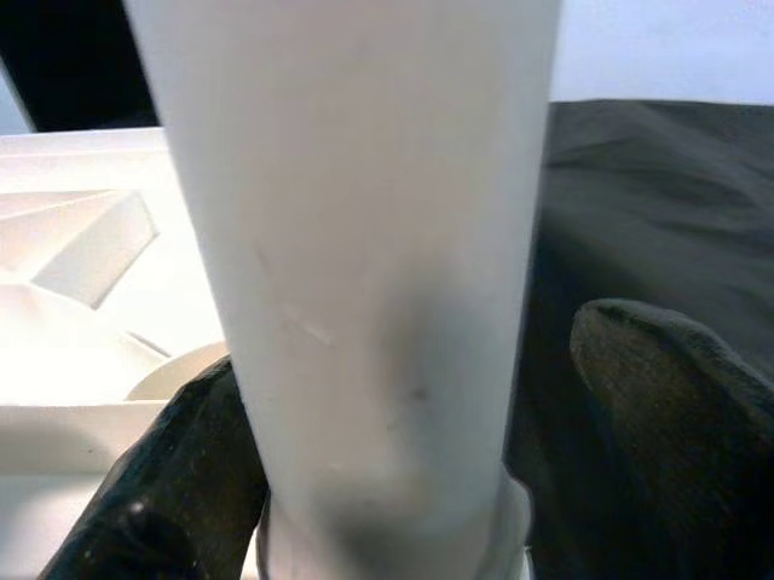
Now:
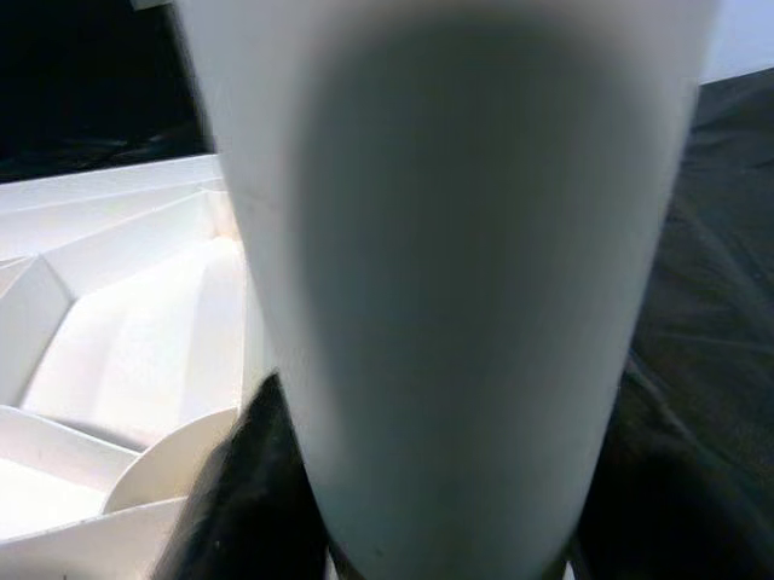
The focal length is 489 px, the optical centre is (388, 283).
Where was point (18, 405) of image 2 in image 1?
[95, 307]
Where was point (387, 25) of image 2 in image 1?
out of view
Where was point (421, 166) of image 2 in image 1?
out of view
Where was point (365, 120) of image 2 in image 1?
out of view
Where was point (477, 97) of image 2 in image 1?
out of view
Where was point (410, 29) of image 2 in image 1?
out of view
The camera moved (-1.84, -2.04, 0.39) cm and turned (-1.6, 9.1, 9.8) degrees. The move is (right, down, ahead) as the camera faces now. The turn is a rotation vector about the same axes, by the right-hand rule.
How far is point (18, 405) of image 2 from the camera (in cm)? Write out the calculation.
Same point in image 1: (95, 307)
Lens distortion: small
With the camera's turn undone = (95, 307) rotated by (1.6, -9.1, -9.8) degrees = (-13, 358)
Shift in y = 358 - 405 = -47 px
Pixels from centre = 358 - 283 = 75 px
Depth = (focal length * move down - pixels from centre * move ahead) / shift = (489 * (-2.04) - 75 * 0.39) / (-47) = (-997.56 - 29.25) / (-47) = -1026.81 / (-47) = 21.8 cm
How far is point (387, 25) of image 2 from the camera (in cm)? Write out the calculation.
Same point in image 1: out of view, so can't triangulate
Estimated depth: about 4.0 cm
